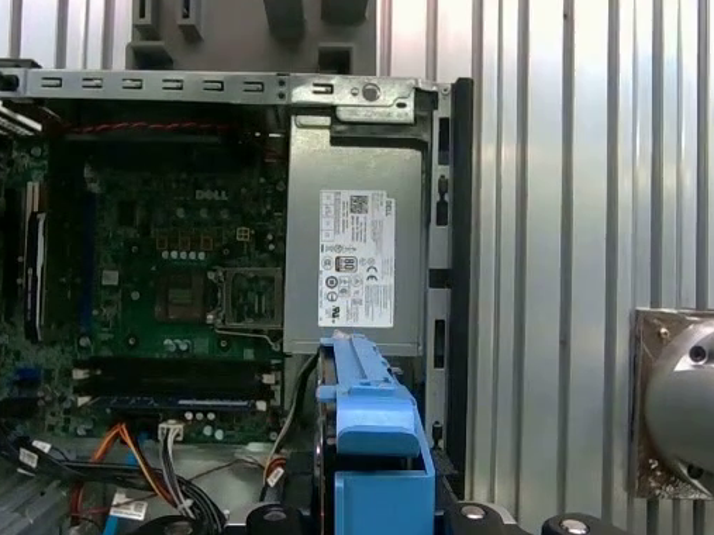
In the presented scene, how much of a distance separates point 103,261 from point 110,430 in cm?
13.5

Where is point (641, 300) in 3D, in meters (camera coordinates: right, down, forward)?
(0.245, 0.028, 0.493)

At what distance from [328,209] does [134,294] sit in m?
0.214

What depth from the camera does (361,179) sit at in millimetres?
319

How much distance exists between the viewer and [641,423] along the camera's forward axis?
0.483m

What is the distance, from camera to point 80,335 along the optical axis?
0.442m

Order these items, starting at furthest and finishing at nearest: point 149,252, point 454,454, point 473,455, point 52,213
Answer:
point 473,455 > point 149,252 > point 52,213 > point 454,454

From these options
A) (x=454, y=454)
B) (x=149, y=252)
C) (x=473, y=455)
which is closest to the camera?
(x=454, y=454)

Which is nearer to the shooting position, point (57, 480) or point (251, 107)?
point (251, 107)

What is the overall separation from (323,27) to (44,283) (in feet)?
0.989

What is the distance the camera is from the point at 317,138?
0.317m

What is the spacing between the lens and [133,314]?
44.5 centimetres

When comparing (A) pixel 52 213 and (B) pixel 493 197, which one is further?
(B) pixel 493 197

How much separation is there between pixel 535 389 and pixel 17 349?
0.433 m

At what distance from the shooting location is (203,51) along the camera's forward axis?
0.463 m

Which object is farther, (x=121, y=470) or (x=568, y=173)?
(x=568, y=173)

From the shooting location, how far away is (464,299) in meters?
0.307

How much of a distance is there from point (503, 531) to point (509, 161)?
41.8cm

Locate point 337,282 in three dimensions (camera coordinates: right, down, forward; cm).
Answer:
(-1.1, 0.8, 31.6)

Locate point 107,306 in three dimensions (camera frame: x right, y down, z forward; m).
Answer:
(-0.203, 0.032, 0.444)

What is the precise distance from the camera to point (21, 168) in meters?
0.442

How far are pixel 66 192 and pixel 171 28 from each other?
6.60 inches

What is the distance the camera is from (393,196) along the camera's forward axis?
0.319 m
